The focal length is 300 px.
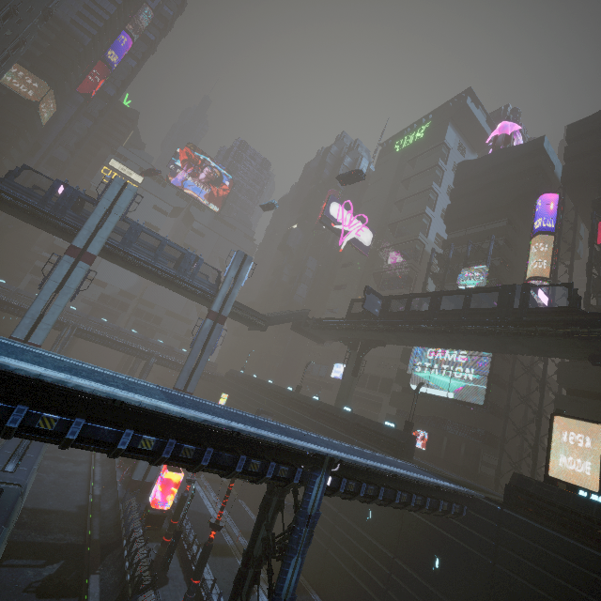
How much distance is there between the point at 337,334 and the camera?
137ft

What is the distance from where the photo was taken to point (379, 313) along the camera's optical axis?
1324 inches

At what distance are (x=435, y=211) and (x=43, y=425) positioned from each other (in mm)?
64617

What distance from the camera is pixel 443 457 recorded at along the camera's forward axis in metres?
31.3

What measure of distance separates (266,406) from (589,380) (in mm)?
34549

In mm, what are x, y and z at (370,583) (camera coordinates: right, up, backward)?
(4973, -20125, -21359)

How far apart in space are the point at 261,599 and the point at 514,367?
29.9 m

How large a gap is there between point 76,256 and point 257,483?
27012mm

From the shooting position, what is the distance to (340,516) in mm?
25516

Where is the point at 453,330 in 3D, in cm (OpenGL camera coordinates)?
(1331, -258, -2620)

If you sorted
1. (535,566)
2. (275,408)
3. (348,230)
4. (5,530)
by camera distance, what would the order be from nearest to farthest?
(5,530)
(535,566)
(275,408)
(348,230)

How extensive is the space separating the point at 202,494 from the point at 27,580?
18.5 meters

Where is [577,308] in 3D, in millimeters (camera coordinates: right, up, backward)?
(18147, -524, -19719)

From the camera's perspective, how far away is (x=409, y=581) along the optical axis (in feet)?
64.2

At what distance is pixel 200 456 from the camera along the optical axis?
1020cm

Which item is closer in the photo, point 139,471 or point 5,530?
point 5,530

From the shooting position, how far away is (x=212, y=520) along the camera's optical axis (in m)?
18.7

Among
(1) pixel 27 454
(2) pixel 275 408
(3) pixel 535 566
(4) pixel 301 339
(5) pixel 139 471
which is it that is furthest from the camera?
(4) pixel 301 339

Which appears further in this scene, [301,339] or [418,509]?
[301,339]

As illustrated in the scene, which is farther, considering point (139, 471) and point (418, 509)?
point (139, 471)

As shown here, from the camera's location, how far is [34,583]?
17.4 metres

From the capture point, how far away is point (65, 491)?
89.1ft

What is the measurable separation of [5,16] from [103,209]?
146ft
